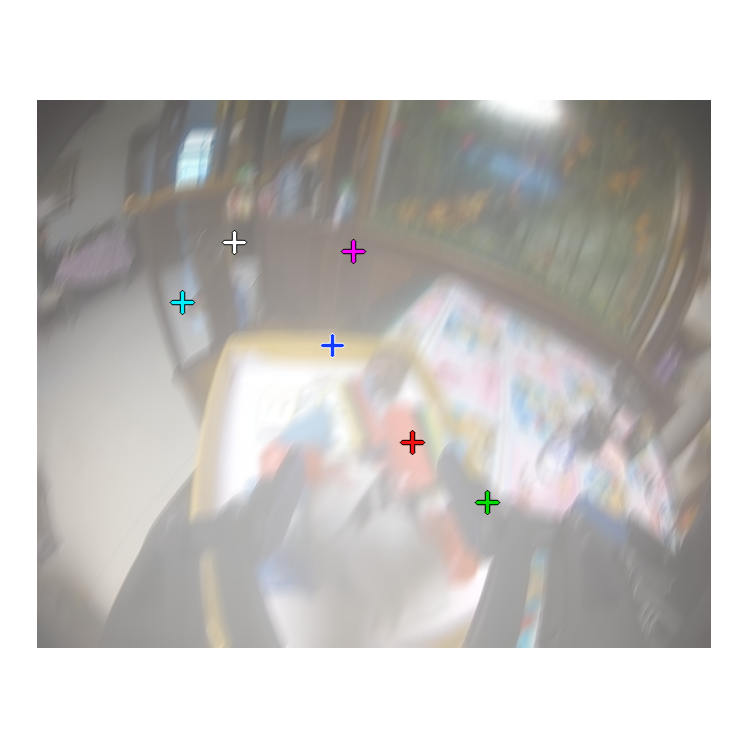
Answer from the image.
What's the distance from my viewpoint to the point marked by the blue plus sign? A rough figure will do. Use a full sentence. Looking through the camera, the point marked by the blue plus sign is about 0.30 m away.
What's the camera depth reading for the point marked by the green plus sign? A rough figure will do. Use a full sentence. The distance from the camera to the point marked by the green plus sign comes out to 0.08 m.
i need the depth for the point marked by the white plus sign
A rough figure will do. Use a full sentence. Measured from the camera, the point marked by the white plus sign is 1.55 m away.
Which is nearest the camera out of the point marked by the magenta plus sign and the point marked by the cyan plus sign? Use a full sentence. In the depth comparison of the point marked by the magenta plus sign and the point marked by the cyan plus sign, the closer one is the point marked by the magenta plus sign.
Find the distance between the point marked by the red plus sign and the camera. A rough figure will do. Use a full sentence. The depth of the point marked by the red plus sign is 0.21 m.
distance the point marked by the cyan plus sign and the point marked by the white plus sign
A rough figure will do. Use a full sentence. From the point marked by the cyan plus sign to the point marked by the white plus sign it is 0.83 m.
